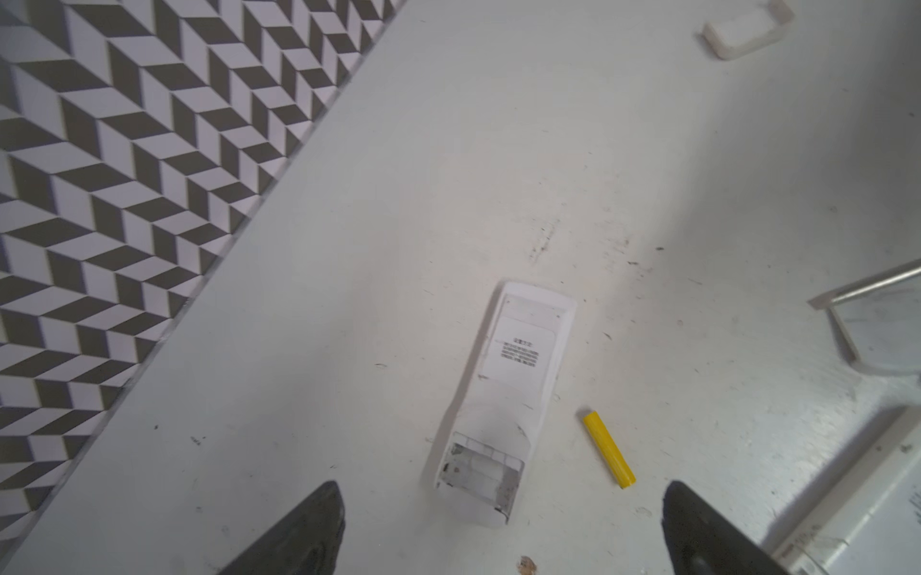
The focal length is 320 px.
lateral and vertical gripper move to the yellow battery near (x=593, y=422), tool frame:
Right 2 inches, down 2 inches.
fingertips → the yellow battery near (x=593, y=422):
5 inches.
